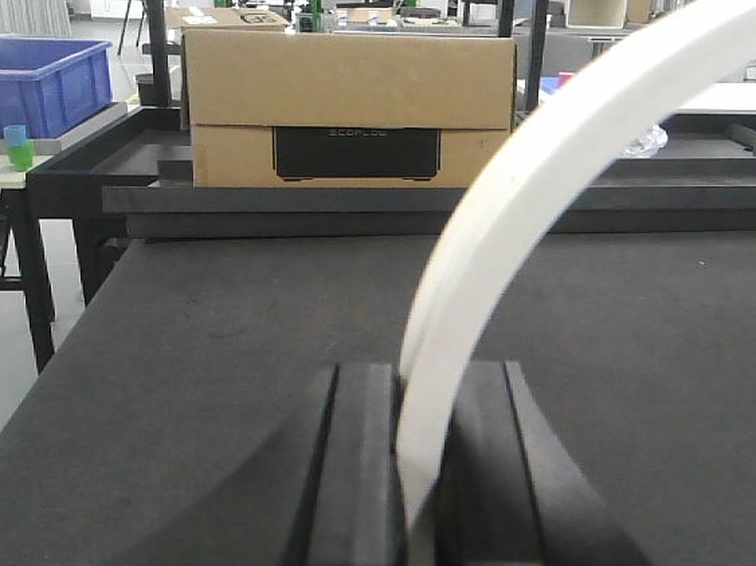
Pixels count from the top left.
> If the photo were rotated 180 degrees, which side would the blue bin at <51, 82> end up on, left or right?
right
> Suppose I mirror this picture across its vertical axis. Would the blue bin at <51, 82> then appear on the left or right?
right
